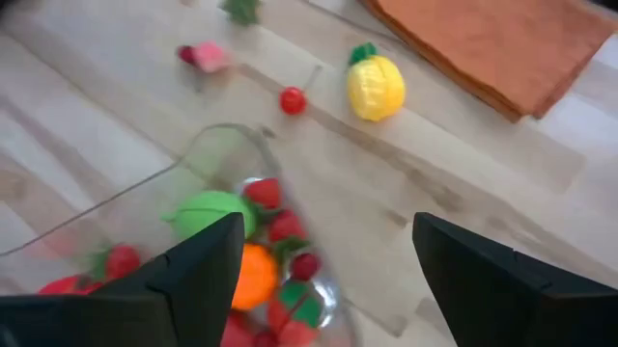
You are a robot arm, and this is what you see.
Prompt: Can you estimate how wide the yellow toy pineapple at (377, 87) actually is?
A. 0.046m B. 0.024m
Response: A

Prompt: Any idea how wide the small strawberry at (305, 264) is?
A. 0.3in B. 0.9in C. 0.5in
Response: B

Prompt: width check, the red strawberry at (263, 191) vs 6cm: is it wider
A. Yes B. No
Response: B

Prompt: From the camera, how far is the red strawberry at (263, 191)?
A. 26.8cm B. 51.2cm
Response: A

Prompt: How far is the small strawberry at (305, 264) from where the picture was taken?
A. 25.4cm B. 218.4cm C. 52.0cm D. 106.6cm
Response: A

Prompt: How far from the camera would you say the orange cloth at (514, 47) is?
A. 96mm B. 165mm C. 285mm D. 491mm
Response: C

